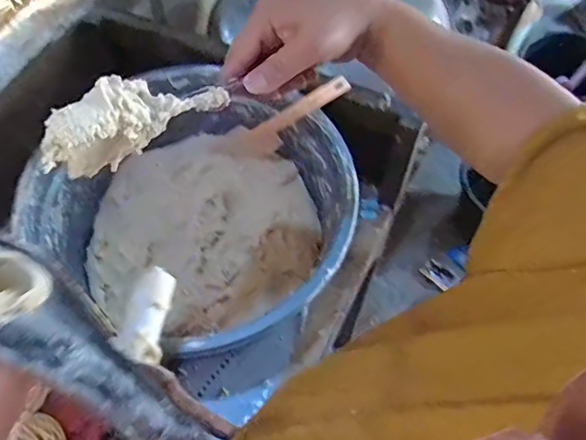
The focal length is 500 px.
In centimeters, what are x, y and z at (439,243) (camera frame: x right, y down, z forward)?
(45.6, 7.2, 158.8)

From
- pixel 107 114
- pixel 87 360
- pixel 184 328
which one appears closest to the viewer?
pixel 87 360

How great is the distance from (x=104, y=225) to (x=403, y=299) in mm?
1003

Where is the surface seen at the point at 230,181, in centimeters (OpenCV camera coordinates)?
(-9.2, -5.6, 72.0)

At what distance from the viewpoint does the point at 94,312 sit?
1.568 ft

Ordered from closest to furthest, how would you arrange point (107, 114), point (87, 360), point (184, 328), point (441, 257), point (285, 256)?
point (87, 360), point (107, 114), point (184, 328), point (285, 256), point (441, 257)

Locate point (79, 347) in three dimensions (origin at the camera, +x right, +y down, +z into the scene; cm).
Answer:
(-10.8, 6.4, 24.3)

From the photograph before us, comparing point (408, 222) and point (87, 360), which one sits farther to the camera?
point (408, 222)

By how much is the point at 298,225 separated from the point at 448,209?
41.76 inches

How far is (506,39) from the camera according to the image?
182.8cm

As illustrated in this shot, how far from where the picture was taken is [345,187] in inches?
24.25

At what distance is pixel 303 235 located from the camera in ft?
2.291

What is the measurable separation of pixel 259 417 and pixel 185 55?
1.888 feet

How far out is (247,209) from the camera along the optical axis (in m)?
0.710

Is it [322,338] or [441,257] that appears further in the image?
[441,257]

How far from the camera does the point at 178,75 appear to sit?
2.369ft

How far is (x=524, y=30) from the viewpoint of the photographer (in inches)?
73.99

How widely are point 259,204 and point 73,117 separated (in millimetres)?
436

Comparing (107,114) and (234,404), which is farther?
(234,404)

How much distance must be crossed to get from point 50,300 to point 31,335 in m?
0.024

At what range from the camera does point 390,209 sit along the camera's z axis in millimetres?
784

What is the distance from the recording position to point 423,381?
296mm

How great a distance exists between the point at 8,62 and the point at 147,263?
449 mm
